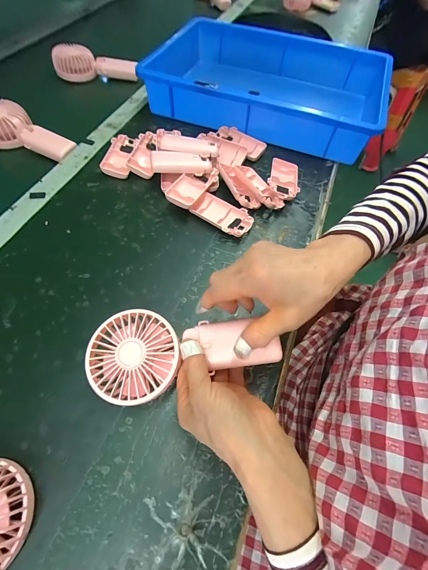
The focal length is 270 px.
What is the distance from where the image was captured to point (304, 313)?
0.741ft

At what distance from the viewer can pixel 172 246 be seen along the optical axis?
15.32 inches

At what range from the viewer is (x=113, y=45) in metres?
1.282

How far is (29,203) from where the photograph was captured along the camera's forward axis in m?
0.409

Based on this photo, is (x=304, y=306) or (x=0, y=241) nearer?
(x=304, y=306)

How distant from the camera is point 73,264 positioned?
1.181ft

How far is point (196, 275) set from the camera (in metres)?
0.368

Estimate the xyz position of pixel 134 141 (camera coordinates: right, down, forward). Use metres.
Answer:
(-0.143, -0.257, 0.488)

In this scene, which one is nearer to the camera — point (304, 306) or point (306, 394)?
point (304, 306)

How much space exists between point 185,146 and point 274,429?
1.341 feet

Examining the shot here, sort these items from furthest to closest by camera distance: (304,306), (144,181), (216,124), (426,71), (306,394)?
(426,71), (216,124), (144,181), (306,394), (304,306)

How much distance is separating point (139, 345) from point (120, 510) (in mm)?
143

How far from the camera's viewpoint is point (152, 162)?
1.357 ft

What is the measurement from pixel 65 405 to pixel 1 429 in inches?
2.33

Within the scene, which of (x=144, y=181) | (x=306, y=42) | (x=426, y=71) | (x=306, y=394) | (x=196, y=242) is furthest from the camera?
(x=426, y=71)

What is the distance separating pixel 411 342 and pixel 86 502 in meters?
0.295

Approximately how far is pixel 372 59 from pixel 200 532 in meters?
0.842

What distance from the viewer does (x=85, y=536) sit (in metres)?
0.230

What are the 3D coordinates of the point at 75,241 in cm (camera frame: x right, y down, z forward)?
(-19.2, -6.1, 37.9)

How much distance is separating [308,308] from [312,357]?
6.76 inches

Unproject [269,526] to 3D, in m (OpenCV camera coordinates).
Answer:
(0.040, 0.172, 0.194)

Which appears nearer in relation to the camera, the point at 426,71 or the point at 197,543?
the point at 197,543

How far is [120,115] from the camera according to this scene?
53.4 cm
